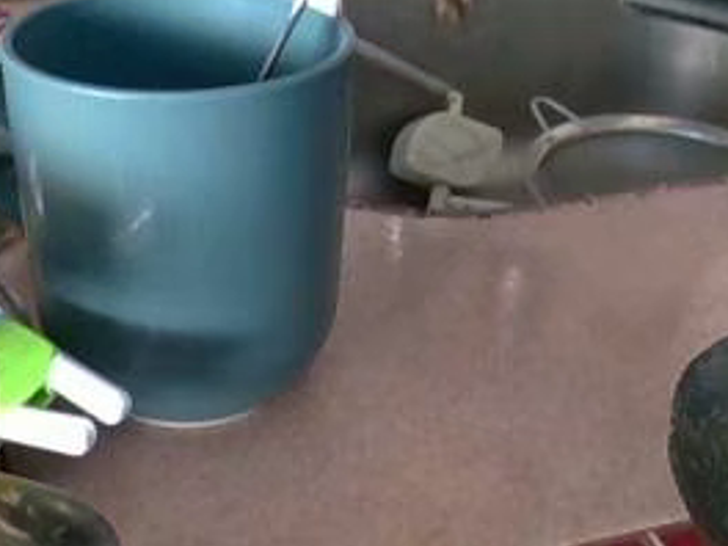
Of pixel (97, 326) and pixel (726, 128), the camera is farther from pixel (726, 128).
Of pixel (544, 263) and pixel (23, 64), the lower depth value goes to pixel (23, 64).
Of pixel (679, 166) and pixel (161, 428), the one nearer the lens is pixel (161, 428).
